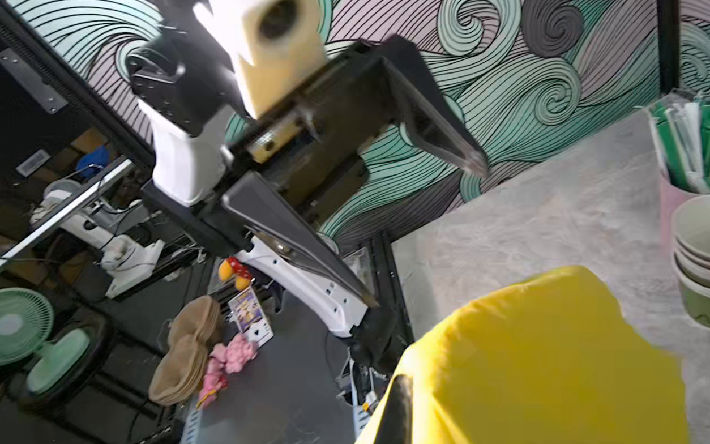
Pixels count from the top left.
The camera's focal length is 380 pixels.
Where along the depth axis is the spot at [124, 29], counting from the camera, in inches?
25.0 inches
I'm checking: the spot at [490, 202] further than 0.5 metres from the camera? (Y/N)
Y
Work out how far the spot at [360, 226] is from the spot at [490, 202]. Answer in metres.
0.310 metres
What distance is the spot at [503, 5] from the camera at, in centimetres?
66.1 centimetres
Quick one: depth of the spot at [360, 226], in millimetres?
928 millimetres
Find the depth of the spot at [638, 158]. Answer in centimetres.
68.4 centimetres
